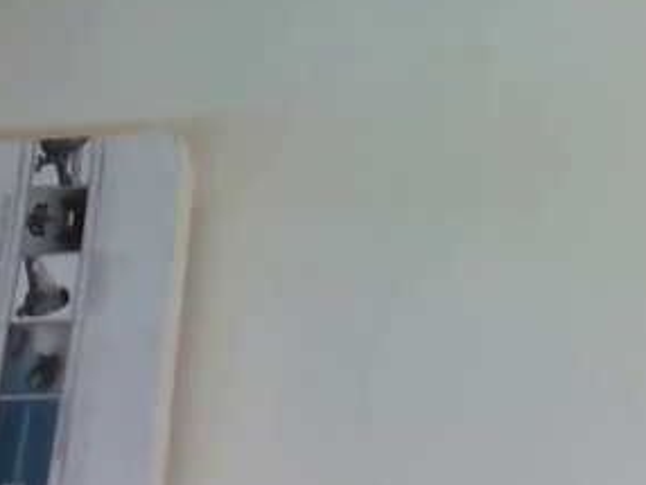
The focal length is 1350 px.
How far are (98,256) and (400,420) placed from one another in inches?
4.58

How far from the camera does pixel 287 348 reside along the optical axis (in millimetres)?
465

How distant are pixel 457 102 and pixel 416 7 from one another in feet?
0.164

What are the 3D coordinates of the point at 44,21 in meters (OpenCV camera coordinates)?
(-0.113, -0.090, 0.556)

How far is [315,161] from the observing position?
50.3 centimetres

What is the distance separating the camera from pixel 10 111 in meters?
0.536

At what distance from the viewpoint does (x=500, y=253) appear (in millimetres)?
472

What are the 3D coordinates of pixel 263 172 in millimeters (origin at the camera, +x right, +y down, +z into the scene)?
(-22, -26, 503)

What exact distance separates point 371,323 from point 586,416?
3.11 inches

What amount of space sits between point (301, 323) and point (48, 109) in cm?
14.3

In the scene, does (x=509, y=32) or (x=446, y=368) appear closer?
(x=446, y=368)

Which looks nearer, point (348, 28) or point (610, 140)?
point (610, 140)

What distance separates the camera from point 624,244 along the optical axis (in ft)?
1.528

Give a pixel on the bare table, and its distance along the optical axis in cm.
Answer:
[574, 64], 50.7 cm

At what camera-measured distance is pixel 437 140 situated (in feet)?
1.636

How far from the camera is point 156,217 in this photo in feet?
1.534

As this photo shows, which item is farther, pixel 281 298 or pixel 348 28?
pixel 348 28

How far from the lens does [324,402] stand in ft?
1.487
